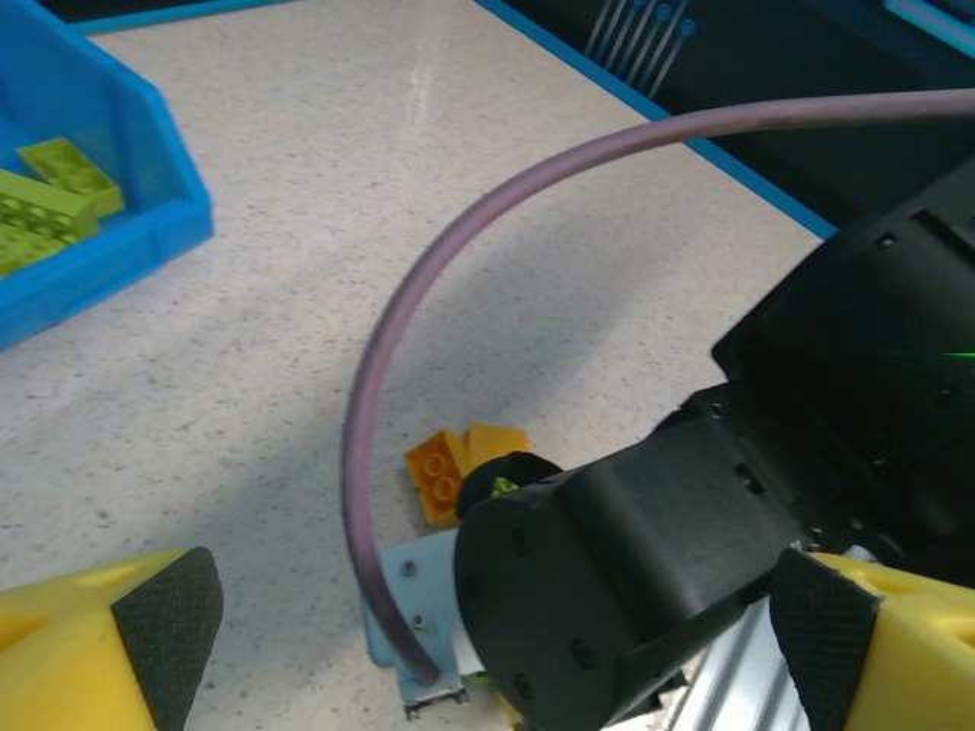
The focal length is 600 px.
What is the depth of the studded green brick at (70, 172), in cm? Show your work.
True span ≈ 7.0 cm
Edges: (37, 143), (115, 211)
Span in the image = √((115 - 37)² + (211 - 143)²) = 103 px
Depth = focal length · true span / span in the image = 600 · 7.0 / 103 = 40.8 cm
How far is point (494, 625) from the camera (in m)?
0.151
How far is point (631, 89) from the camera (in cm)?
78.9
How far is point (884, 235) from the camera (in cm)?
14.1
